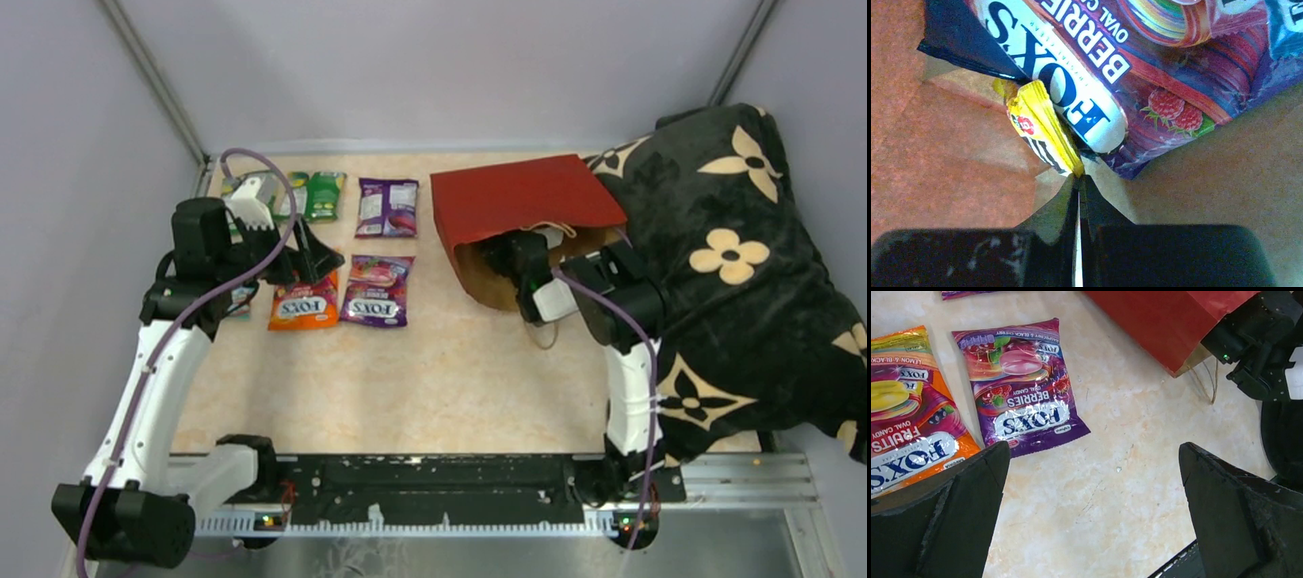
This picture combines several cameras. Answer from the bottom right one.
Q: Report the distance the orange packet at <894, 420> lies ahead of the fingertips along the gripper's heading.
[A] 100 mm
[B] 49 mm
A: A
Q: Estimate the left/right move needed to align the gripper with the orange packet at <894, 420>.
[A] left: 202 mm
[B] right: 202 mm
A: A
